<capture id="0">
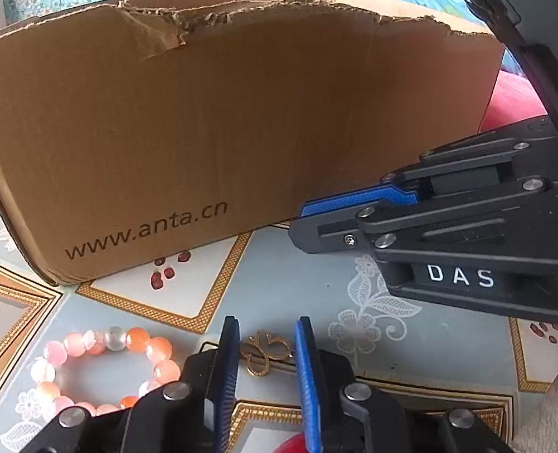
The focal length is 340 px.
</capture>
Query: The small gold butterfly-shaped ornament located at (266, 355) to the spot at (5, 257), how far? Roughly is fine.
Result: The distance of the small gold butterfly-shaped ornament located at (266, 355) from the spot at (5, 257) is about 15 centimeters.
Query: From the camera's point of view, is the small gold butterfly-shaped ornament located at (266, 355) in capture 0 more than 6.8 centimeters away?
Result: yes
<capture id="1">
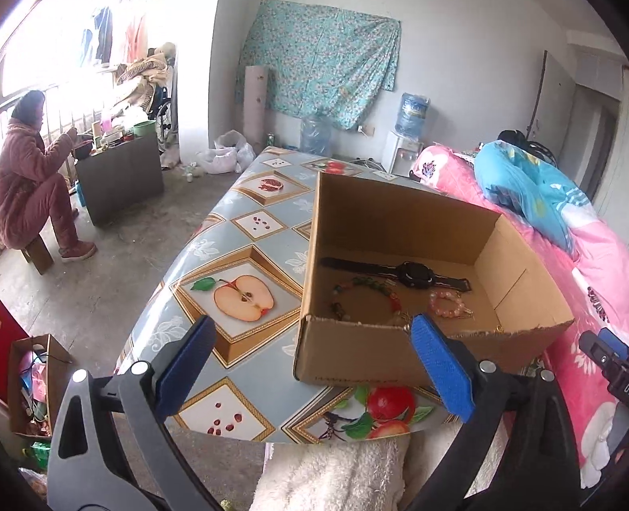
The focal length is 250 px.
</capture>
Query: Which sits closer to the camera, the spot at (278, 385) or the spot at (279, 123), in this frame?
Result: The nearer to the camera, of the spot at (278, 385) and the spot at (279, 123), is the spot at (278, 385).
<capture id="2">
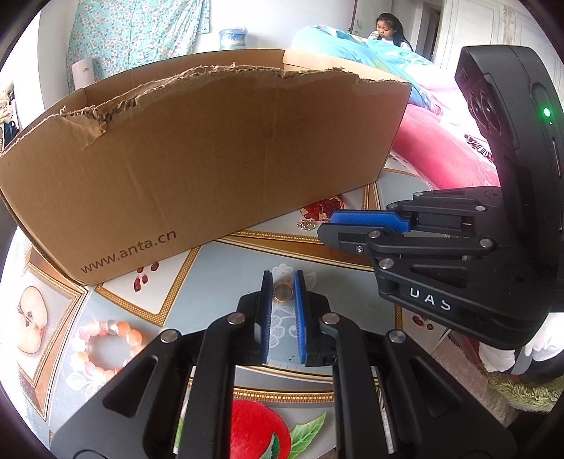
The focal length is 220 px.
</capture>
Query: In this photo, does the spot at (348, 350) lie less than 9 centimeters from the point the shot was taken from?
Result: yes
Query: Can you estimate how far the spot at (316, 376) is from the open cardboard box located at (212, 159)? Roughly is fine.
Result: Measured in 3D, the distance from the open cardboard box located at (212, 159) to the spot at (316, 376) is 13 centimeters.
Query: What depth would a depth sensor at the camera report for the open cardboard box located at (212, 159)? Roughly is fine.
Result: The open cardboard box located at (212, 159) lies at roughly 10 centimeters from the camera.
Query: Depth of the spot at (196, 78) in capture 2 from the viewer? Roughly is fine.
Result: Along the camera's viewing axis, the spot at (196, 78) in capture 2 is 7 centimeters out.
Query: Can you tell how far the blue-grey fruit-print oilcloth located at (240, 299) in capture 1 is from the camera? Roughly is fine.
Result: The camera is separated from the blue-grey fruit-print oilcloth located at (240, 299) in capture 1 by 27 centimeters.
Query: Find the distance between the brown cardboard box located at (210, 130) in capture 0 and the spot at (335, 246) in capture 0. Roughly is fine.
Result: The Euclidean distance from the brown cardboard box located at (210, 130) in capture 0 to the spot at (335, 246) in capture 0 measures 7 centimeters.
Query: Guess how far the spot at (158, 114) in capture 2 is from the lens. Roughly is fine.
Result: The spot at (158, 114) in capture 2 lies at roughly 7 centimeters from the camera.
